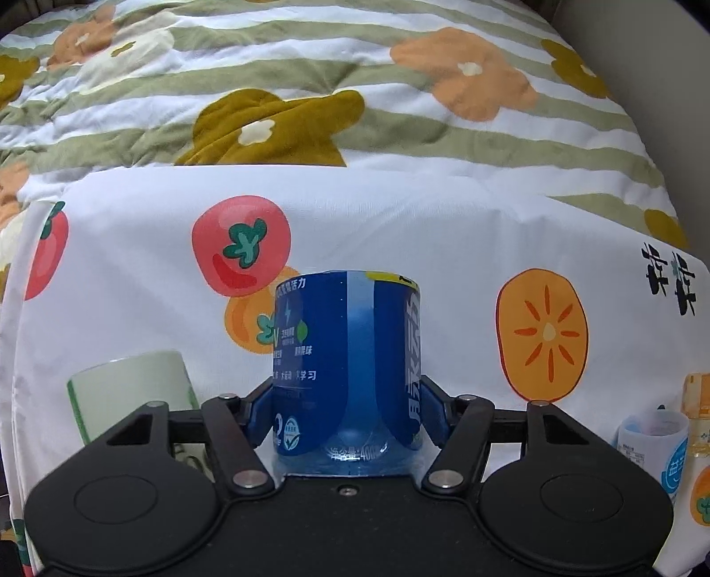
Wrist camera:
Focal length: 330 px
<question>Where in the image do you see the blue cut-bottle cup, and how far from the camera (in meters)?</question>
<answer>x=345, y=355, 0.108m</answer>
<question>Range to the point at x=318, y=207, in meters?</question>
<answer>The depth is 0.188m.</answer>
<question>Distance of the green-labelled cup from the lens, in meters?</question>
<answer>Roughly 0.104m from the viewpoint.</answer>
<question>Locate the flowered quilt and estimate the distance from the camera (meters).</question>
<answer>x=311, y=88, 0.429m</answer>
